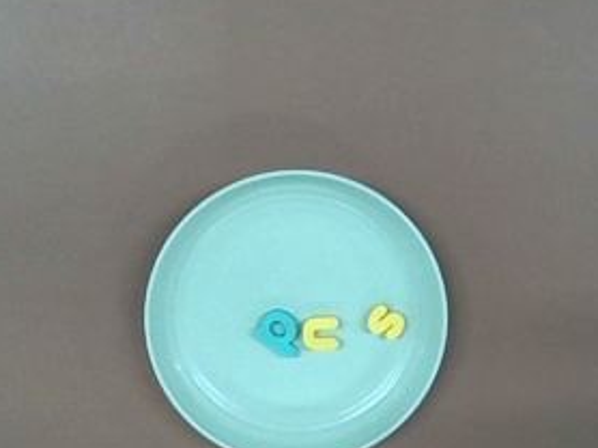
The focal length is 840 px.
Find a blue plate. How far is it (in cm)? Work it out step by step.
Location: (293, 306)
Edge pixels: (145, 317), (446, 317)
Apparent size = 446 - 145 = 301 px
Physical size ≈ 19.8 cm
Distance from the camera = focal length · physical size / apparent size = 840 · 19.8 / 301 = 55.3 cm
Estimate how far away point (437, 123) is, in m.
0.545
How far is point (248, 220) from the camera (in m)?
0.550
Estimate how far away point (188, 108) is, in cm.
54.5
